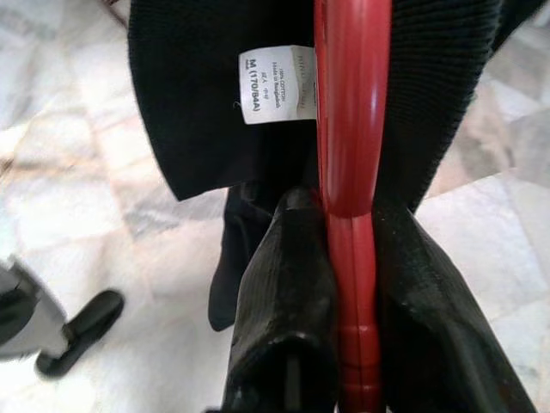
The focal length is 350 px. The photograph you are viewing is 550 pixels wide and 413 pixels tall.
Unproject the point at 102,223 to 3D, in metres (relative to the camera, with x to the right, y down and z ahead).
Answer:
(-0.408, 0.052, 0.814)

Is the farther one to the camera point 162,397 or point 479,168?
point 479,168

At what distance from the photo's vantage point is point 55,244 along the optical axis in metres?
0.784

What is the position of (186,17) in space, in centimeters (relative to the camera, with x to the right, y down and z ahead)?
(-2.5, -5.1, 9.7)

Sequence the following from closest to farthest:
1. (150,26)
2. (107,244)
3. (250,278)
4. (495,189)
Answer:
(250,278) < (150,26) < (107,244) < (495,189)

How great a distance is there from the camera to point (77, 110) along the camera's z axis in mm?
959

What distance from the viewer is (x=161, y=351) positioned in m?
0.697

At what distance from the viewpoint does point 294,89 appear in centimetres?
11.0

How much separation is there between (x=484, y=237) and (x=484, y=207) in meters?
0.084

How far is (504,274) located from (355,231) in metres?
0.958

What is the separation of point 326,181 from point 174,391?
0.740 metres

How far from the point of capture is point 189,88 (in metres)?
0.114

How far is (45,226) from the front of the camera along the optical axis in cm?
80.2

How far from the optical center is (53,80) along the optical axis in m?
1.000

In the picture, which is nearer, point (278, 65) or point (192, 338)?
point (278, 65)

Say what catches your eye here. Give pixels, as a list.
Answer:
- red hanger (353, 128)

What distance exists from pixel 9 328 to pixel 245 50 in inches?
17.80

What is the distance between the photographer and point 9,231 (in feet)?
2.598
